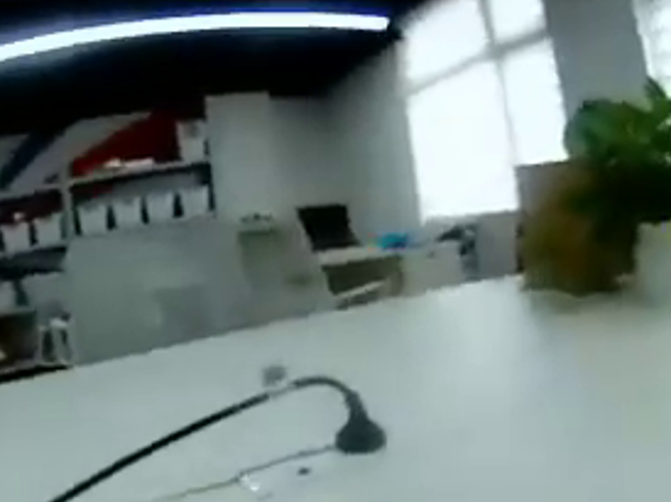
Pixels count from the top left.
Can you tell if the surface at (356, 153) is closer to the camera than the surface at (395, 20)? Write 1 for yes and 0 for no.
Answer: 0
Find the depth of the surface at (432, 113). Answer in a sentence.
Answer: The depth is 13.1 ft.
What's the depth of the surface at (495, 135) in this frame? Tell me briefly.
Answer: Estimated at 11.1 ft.
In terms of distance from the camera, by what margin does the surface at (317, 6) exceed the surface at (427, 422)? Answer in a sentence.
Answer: The surface at (317, 6) sits 11.5 ft further back.
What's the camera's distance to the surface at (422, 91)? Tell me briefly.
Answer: Somewhere near 13.3 ft.
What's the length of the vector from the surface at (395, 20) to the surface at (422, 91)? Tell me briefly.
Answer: About 2.3 ft apart.
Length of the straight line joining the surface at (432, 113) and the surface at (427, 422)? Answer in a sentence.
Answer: That's roughly 12.7 ft.
